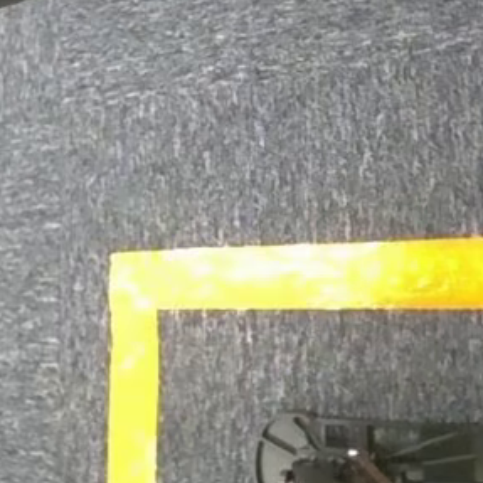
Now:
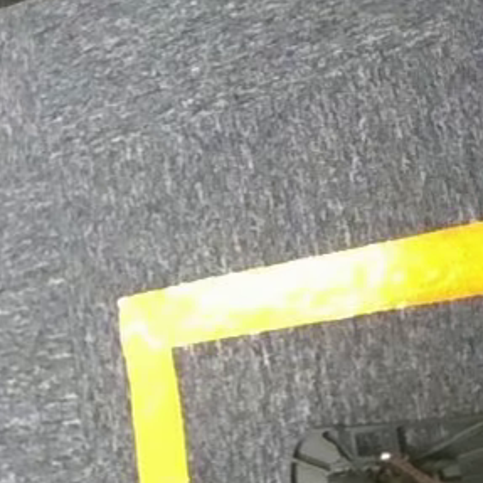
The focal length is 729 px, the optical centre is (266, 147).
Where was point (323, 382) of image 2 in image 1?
[302, 368]
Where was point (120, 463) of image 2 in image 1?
[92, 412]
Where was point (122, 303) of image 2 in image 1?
[114, 258]
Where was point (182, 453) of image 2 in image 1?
[154, 413]
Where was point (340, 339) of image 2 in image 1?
[325, 329]
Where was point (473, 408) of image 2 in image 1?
[445, 417]
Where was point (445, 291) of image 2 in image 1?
[435, 300]
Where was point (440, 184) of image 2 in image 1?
[448, 193]
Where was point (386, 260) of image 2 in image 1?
[381, 259]
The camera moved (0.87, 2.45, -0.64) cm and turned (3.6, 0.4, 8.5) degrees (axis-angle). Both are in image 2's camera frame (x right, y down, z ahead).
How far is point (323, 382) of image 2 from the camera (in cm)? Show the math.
Same point in image 1: (302, 368)
Lens distortion: small
With the camera's turn undone = (302, 368) rotated by (-3.6, -0.4, -8.5) degrees = (334, 411)
Shift in y = 411 - 382 = 29 px
Pixels from centre = 411 - 147 = 264 px
Depth = (focal length * move down - pixels from centre * move ahead) / shift = (729 * 2.45 - 264 * (-0.64)) / 29 = (1786.05 - (-168.96)) / 29 = 1955.01 / 29 = 67.4 cm
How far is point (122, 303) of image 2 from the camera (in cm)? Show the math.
Same point in image 1: (114, 258)
Lens distortion: small
With the camera's turn undone = (114, 258) rotated by (-3.6, -0.4, -8.5) degrees = (129, 327)
Shift in y = 327 - 303 = 24 px
Pixels from centre = 327 - 147 = 180 px
Depth = (focal length * move down - pixels from centre * move ahead) / shift = (729 * 2.45 - 180 * (-0.64)) / 24 = (1786.05 - (-115.2)) / 24 = 1901.25 / 24 = 79.2 cm
